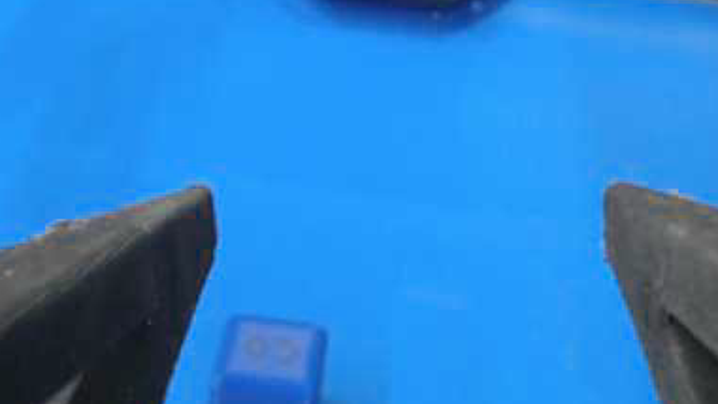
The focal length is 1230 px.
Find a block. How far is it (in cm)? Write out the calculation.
Pixel: (270, 386)
Opposite edges: (218, 383), (319, 397)
Span in pixels = √((319 - 218)² + (397 - 383)²) = 102 px
True span ≈ 3.7 cm
Distance = focal length · true span / span in pixels = 1230 · 3.7 / 102 = 44.6 cm
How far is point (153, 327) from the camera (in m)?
0.135
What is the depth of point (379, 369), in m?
0.523
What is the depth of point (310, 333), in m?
0.463
